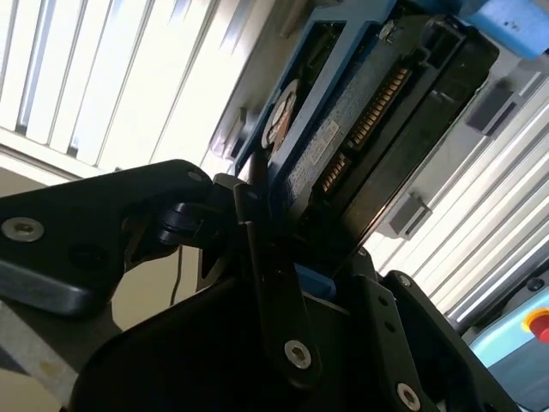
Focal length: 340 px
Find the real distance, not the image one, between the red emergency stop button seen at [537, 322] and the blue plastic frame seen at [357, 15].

38.1 cm

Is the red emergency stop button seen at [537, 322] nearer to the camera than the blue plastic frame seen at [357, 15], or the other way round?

The blue plastic frame

